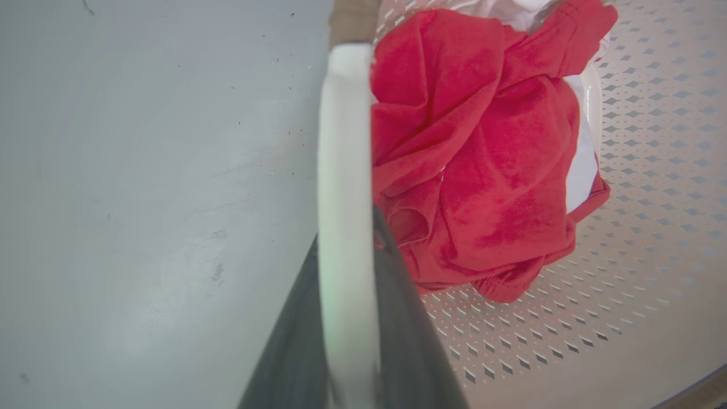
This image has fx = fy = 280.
What depth would a depth sensor at the camera report for the spot at pixel 401,99?
about 7.5 inches
What depth would a depth sensor at the camera report for the spot at pixel 462,83?
about 6.7 inches
What depth would a depth sensor at the camera report for the spot at pixel 406,131?
about 7.4 inches
Give an estimate of the distance between the spot at pixel 406,131 and the spot at pixel 401,99.
about 0.9 inches
